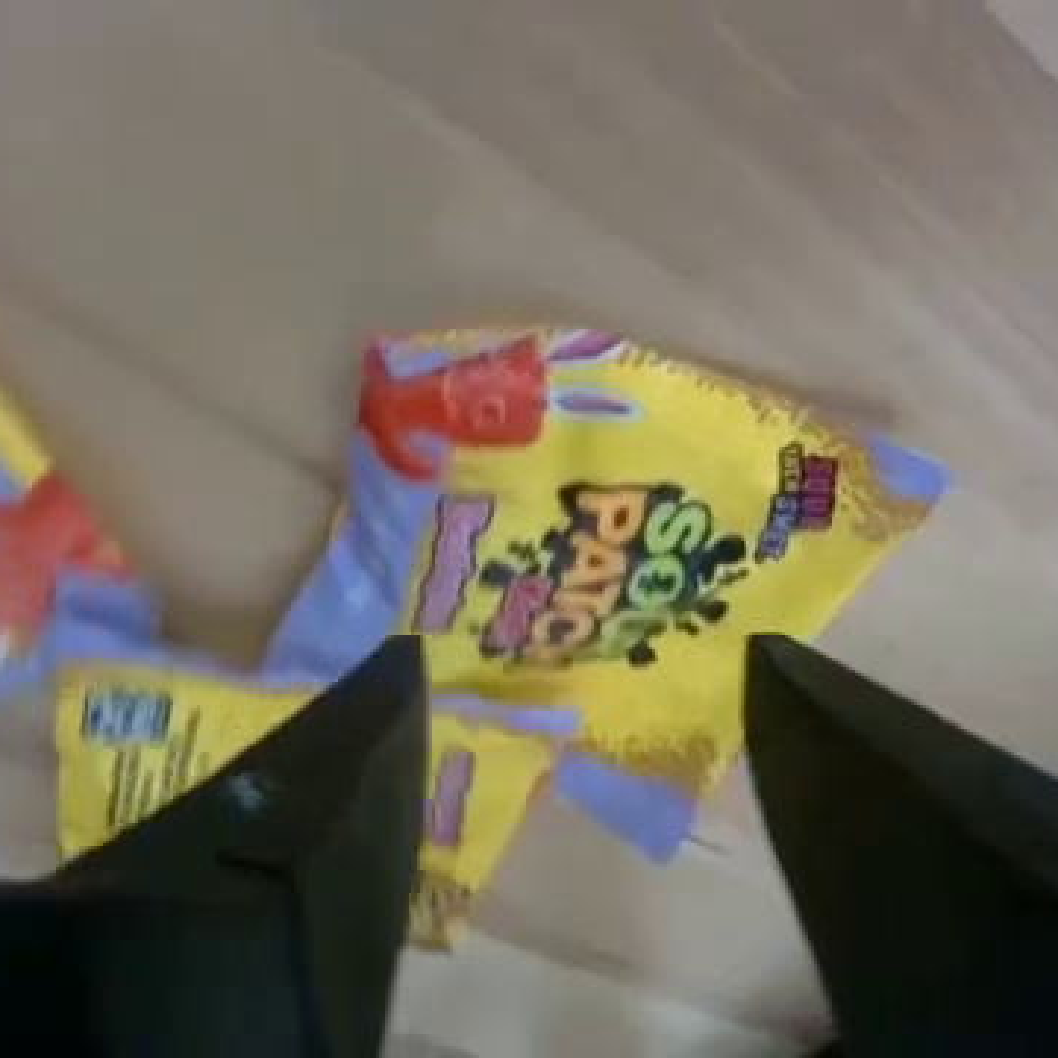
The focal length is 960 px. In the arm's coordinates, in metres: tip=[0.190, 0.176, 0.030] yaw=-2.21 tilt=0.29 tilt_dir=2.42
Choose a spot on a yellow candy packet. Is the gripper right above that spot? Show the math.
Yellow candy packet: at (615, 512)
Spot straight below the gripper: (606, 519)
Error right in the picture ≈ 0.002 m
Error up in the picture ≈ 0.001 m
Picture right, in the arm's axes = (cos(yaw), sin(yaw)) = (cos(-2.21), sin(-2.21)) = (-0.597, -0.803)
Picture up, in the arm's axes = (-sin(yaw), cos(yaw)) = (0.803, -0.597)
Move = error right * picture right + error up * picture up = 0.002 * (-0.597, -0.803) + 0.001 * (0.803, -0.597) = (0.000, -0.002) m
Goal = tip + move = (0.190, 0.176) + (0.000, -0.002) = (0.190, 0.174) m
Length of the move = sqrt(0.000^2 + (-0.002)^2) = 0.002 m
Lined up (within 0.02 m)? 0.002 < 0.02, so yes
